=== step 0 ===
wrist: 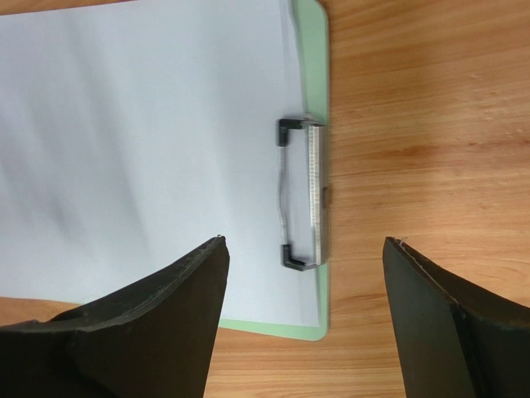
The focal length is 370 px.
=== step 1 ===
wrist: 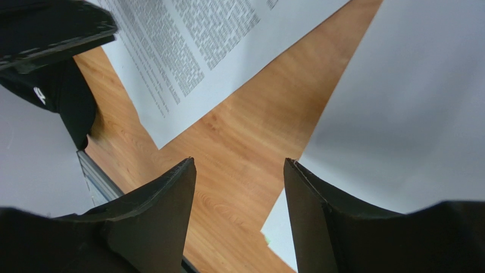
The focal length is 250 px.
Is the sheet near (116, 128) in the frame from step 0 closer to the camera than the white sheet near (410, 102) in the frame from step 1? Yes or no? No
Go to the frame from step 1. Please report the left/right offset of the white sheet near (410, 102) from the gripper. 3.1 in right
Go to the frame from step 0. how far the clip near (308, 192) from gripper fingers 3.1 in
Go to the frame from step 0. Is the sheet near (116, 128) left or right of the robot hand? Left
